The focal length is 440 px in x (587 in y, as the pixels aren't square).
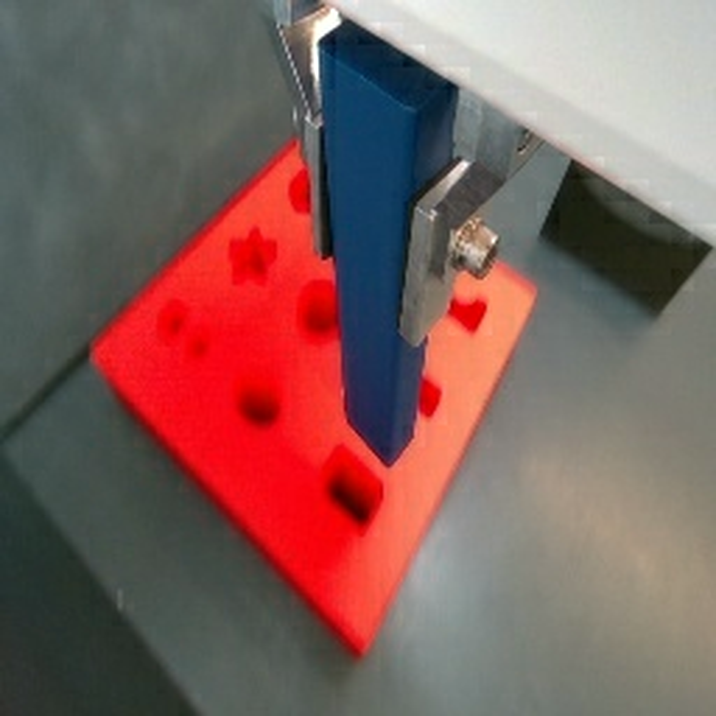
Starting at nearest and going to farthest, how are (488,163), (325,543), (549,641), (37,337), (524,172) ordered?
(488,163) < (325,543) < (549,641) < (37,337) < (524,172)

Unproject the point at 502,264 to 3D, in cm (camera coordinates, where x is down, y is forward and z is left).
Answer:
(-6.7, 40.3, -14.0)

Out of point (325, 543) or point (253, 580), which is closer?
point (325, 543)

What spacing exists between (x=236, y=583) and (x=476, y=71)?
0.899 feet

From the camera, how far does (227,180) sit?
0.420 meters

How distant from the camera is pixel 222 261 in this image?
330 mm

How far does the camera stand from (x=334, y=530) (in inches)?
9.99

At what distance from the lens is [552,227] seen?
0.408 metres

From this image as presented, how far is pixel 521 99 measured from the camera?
7.0cm

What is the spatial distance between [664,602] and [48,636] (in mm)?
371

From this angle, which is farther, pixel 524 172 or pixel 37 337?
pixel 524 172

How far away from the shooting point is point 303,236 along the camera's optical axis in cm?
34.4

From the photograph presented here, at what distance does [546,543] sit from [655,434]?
0.124m

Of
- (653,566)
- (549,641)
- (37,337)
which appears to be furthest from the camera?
(37,337)

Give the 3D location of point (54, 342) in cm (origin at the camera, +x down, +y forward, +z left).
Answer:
(-1.1, 33.1, 22.5)

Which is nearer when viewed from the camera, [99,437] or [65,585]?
[65,585]

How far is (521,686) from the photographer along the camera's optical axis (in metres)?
0.269

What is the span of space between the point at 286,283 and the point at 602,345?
274mm

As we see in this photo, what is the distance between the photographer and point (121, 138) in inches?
13.84

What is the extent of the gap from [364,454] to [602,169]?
218mm

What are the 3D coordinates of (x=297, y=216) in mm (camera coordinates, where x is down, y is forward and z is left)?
(-87, 352, 41)

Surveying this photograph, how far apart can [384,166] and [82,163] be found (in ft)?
1.057

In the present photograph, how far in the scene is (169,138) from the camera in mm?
377
